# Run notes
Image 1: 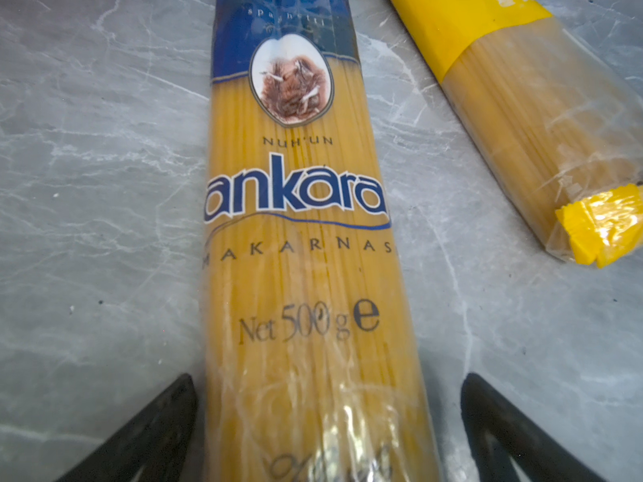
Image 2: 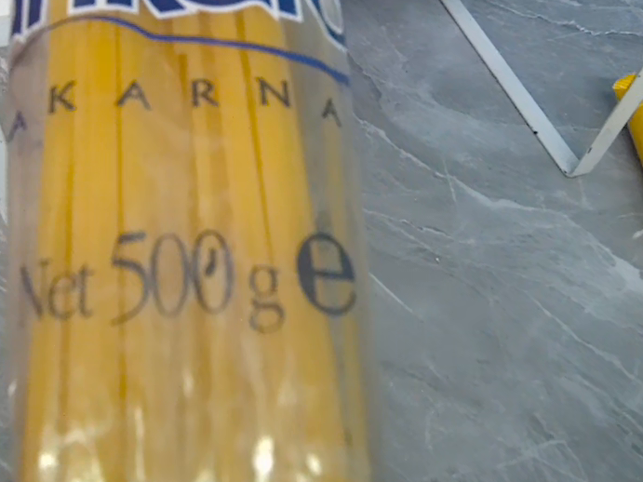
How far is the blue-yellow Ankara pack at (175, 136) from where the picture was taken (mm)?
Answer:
About 88 millimeters from the camera.
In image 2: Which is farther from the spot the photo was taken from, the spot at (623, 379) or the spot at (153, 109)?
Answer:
That would be the spot at (623, 379).
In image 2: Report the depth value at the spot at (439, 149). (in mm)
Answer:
Close to 373 millimeters.
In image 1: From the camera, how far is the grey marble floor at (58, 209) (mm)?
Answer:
124 millimeters or so.
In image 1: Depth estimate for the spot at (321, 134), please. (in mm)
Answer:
Roughly 110 millimeters.
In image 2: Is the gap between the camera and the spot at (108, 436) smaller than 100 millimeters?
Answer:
yes
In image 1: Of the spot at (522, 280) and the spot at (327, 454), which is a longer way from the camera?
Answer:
The spot at (522, 280) is further away.
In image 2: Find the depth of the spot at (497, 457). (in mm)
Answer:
It's about 297 millimeters away.
